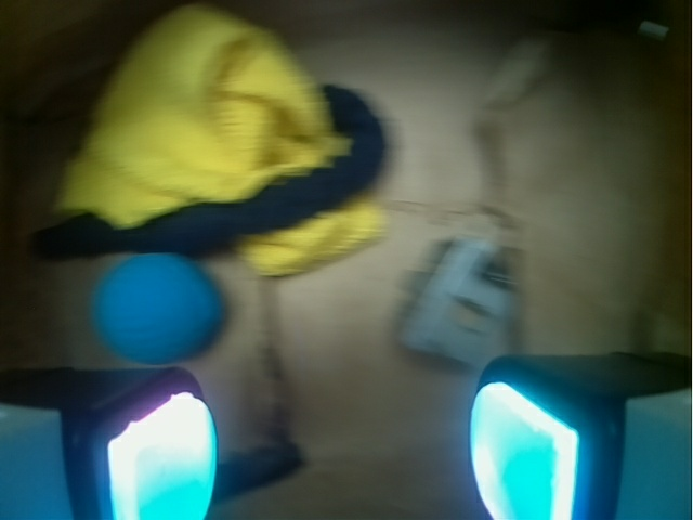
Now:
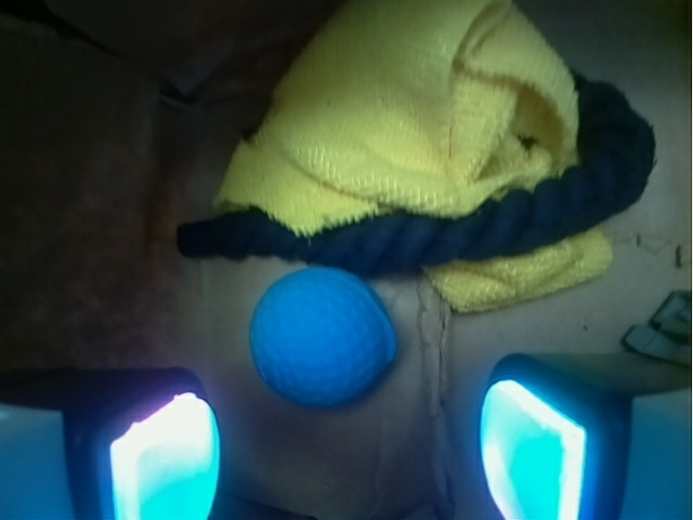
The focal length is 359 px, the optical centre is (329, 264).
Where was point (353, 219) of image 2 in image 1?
[162, 213]
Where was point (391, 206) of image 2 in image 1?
[193, 199]
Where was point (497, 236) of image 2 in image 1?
[268, 215]
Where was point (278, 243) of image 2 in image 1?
[111, 238]
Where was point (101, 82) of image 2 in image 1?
out of view
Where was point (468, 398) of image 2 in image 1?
[289, 342]
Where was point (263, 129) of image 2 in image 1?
[86, 146]
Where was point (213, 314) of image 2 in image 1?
[74, 307]
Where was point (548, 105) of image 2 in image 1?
[294, 111]
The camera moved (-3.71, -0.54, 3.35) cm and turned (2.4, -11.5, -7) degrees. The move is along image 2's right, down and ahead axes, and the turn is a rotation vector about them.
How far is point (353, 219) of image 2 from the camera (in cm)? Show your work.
Match in image 1: (162, 213)
Lens distortion: small
Corrected for the turn = (162, 213) rotated by (-2.4, 11.5, 7) degrees = (250, 217)
Disparity in x = 250 - 353 = -103 px
Pixels from centre = 250 - 329 = -79 px
Depth = (focal length · move right - pixels from centre · move ahead) / disparity = (359 · (-3.71) - (-79) · 3.35) / (-103) = (-1331.89 - (-264.65)) / (-103) = -1067.24 / (-103) = 10.4 cm
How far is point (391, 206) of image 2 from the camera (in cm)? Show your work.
Match in image 1: (193, 199)
Lens distortion: small
Corrected for the turn = (193, 199) rotated by (-2.4, 11.5, 7) degrees = (278, 206)
Disparity in x = 278 - 391 = -113 px
Pixels from centre = 278 - 329 = -51 px
Depth = (focal length · move right - pixels from centre · move ahead) / disparity = (359 · (-3.71) - (-51) · 3.35) / (-113) = (-1331.89 - (-170.85)) / (-113) = -1161.04 / (-113) = 10.3 cm
